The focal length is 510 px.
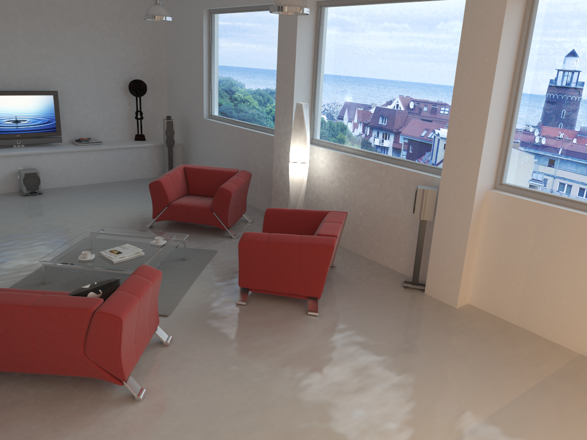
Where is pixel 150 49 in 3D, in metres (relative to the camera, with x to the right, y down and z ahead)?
(-2.70, -3.21, 9.58)

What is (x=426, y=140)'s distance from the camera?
5.46 metres

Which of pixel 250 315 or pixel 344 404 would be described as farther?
pixel 250 315

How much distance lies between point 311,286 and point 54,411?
2368 millimetres

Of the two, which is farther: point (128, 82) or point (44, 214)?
point (128, 82)

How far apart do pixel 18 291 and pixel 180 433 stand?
1905 millimetres

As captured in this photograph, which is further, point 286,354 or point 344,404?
point 286,354

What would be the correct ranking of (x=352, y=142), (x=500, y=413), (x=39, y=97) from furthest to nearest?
(x=39, y=97) > (x=352, y=142) > (x=500, y=413)

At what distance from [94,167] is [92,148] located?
0.36 m

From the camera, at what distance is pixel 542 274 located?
4539 mm

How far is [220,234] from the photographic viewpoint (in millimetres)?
6815

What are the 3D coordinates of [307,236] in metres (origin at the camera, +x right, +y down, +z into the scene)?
(0.13, 0.15, 4.78)

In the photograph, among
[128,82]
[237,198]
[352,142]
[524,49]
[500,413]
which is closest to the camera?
[500,413]

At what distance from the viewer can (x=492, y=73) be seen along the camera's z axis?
4415 mm

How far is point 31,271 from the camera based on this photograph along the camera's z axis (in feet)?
17.8

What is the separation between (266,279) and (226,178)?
2631mm

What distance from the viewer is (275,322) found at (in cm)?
463

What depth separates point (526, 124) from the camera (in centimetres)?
458

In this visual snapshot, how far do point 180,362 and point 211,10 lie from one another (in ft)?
21.1

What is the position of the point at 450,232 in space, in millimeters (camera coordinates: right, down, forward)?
(1550, 127, 5006)

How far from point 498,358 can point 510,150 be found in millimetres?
1896

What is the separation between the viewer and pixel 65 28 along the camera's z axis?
8.61 meters

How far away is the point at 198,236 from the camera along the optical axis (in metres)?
6.68
